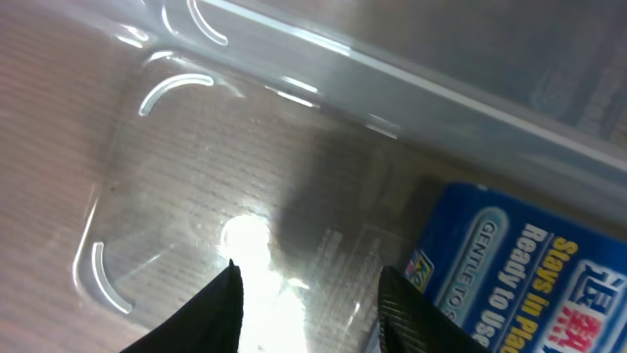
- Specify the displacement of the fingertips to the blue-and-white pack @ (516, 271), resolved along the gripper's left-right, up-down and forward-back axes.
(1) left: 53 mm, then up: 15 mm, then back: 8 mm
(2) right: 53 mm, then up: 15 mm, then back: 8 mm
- (2)
